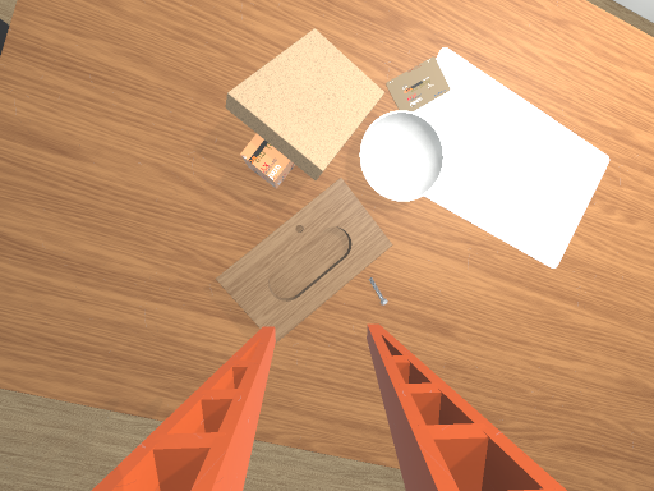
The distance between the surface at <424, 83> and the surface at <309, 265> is 31 cm.
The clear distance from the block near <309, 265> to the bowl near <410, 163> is 3 cm.
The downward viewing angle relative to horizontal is 81°.
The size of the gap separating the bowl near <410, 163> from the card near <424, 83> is 2 cm.
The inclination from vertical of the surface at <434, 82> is 90°.
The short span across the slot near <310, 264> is 5 cm.
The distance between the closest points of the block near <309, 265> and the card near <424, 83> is 14 cm.
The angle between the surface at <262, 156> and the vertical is 90°.
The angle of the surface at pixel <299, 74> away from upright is 63°.
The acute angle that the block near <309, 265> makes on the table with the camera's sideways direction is 39°.
